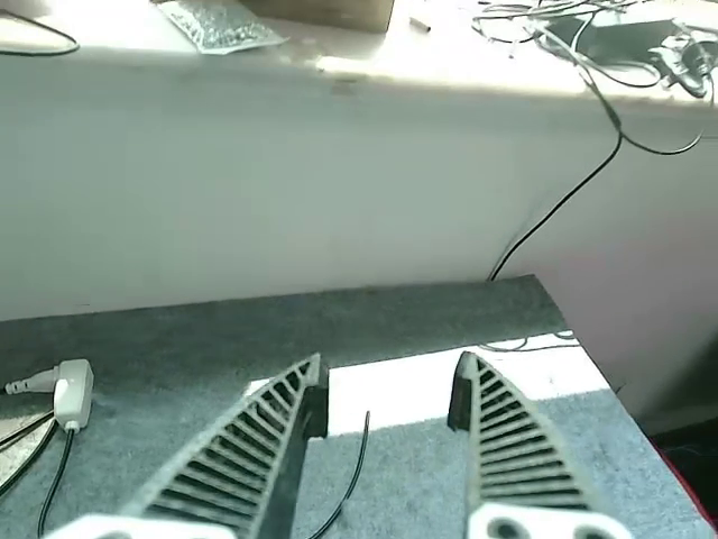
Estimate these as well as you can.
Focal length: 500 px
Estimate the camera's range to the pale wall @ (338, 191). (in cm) Around 45.5 cm.
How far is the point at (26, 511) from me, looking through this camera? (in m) About 0.356 m.
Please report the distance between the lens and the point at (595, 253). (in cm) Approximately 63.8 cm.
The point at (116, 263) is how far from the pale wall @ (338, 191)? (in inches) 8.2 in or so.
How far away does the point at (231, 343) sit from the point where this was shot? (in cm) The depth is 48.8 cm.
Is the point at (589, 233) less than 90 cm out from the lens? Yes.
